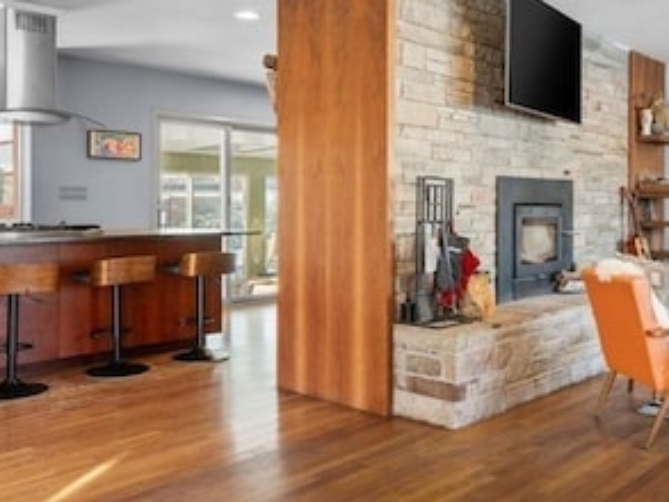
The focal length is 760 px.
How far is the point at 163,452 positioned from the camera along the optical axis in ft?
11.3

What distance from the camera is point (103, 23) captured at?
560cm

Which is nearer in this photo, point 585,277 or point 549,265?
point 585,277

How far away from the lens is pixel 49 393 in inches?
179

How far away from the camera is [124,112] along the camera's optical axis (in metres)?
7.27

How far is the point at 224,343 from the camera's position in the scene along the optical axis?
19.7 feet

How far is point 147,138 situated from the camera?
746cm

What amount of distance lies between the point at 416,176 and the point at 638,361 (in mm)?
1460

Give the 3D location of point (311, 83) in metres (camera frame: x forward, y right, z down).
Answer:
(4.29, -0.13, -0.96)

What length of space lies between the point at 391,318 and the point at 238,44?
126 inches

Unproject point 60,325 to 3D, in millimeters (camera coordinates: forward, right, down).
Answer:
(5035, -1773, 472)

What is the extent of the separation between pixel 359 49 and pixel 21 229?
310cm

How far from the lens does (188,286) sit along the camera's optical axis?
5730 mm

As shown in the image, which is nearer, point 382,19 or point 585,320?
point 382,19

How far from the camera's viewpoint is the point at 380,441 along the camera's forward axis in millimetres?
3586

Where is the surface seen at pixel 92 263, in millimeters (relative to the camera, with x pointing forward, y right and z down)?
(4981, -1558, 72)

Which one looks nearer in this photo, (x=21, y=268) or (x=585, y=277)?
(x=585, y=277)

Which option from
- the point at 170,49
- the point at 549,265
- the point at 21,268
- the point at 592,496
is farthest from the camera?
the point at 170,49

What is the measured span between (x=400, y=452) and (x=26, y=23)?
3801mm

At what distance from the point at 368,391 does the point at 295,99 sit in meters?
1.71

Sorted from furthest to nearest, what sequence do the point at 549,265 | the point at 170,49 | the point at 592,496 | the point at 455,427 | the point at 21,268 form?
the point at 170,49 > the point at 549,265 > the point at 21,268 > the point at 455,427 > the point at 592,496

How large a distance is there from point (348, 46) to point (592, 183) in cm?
276

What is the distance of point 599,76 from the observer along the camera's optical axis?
5931mm
